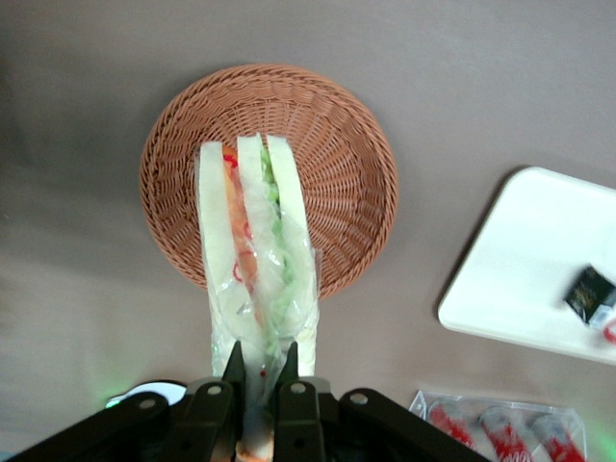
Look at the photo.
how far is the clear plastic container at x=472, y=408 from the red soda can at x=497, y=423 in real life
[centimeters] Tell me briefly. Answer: About 4.5 cm apart.
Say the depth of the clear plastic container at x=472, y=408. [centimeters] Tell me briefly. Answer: Around 66.9 cm.
